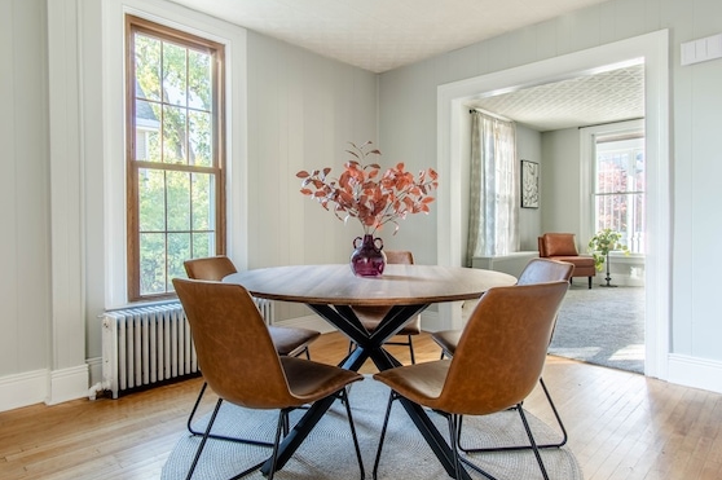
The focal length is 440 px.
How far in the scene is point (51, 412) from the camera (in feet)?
8.19

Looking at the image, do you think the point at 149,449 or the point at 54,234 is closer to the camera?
the point at 149,449

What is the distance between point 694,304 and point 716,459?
4.06 feet

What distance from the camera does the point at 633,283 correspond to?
7.47 meters

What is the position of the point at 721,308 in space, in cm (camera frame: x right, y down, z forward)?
(225, 43, 277)

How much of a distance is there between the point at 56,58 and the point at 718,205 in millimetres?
4116

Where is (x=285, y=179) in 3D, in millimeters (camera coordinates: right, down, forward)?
(-677, -543, 3989)

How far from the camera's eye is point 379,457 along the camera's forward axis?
1867mm

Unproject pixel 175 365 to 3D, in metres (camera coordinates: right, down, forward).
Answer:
(-1.25, 0.85, 2.98)

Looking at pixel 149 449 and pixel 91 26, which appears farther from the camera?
pixel 91 26

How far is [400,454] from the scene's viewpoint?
1977mm

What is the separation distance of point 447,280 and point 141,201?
2.26 metres

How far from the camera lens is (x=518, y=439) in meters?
2.13

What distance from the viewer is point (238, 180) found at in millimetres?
3616

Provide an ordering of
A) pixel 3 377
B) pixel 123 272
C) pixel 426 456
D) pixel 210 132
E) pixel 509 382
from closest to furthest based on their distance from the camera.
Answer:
1. pixel 509 382
2. pixel 426 456
3. pixel 3 377
4. pixel 123 272
5. pixel 210 132

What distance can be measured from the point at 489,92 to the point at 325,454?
10.6 ft

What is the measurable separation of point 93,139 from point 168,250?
88 cm

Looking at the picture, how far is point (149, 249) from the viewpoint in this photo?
3.16 metres

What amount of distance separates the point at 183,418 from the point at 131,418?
288 mm

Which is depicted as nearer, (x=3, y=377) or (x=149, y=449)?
(x=149, y=449)

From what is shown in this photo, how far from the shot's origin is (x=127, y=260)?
119 inches

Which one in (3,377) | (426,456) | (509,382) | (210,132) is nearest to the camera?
(509,382)

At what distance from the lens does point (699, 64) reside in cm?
284
